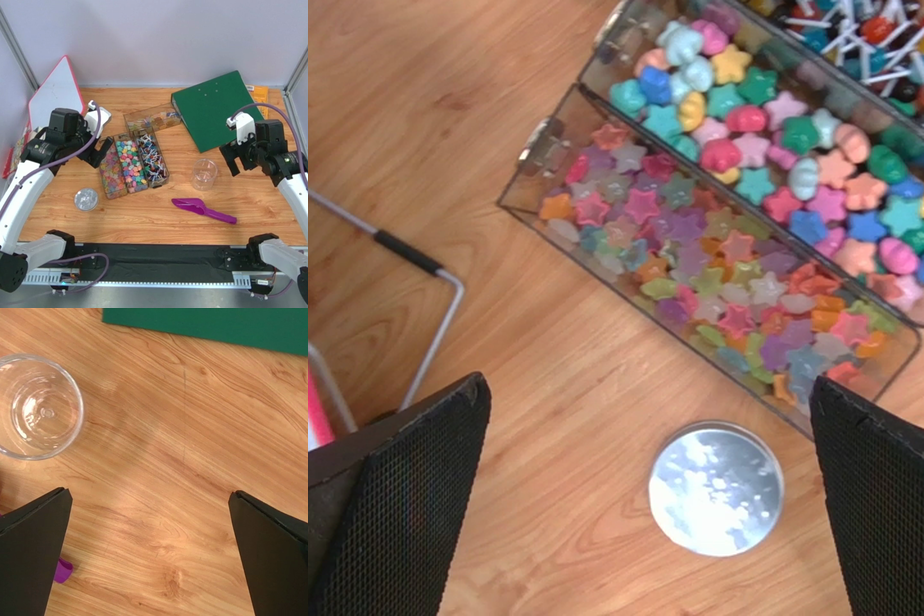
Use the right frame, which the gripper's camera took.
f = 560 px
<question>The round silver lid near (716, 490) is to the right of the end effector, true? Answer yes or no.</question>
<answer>Yes.</answer>
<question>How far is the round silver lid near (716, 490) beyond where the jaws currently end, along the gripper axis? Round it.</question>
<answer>6 centimetres from the fingertips.</answer>
